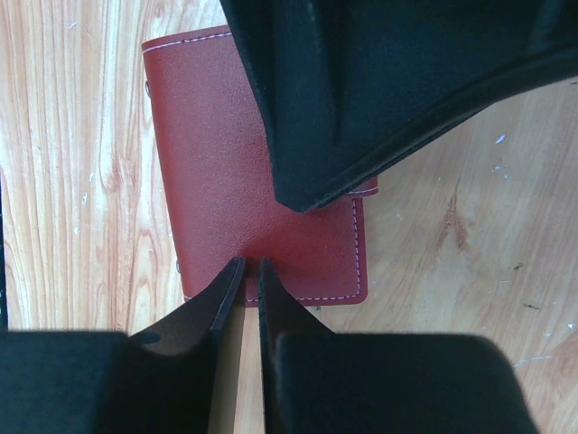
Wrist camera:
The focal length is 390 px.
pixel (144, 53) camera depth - 13.7 cm
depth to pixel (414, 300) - 16.8 cm
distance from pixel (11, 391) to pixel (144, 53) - 13.4 cm
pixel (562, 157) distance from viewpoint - 14.8 cm
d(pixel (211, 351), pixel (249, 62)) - 6.6 cm
